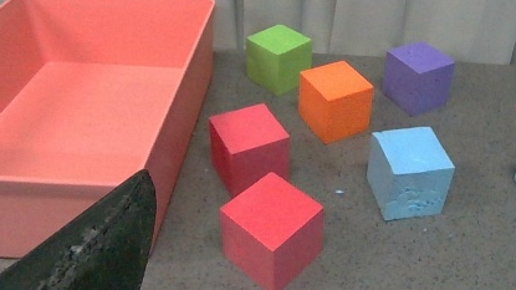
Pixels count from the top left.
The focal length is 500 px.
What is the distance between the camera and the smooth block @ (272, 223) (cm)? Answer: It's roughly 37.8 cm from the lens.
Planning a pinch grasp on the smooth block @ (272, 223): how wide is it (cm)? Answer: The smooth block @ (272, 223): about 8.0 cm.
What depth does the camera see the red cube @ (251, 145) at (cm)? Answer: Close to 45.2 cm.
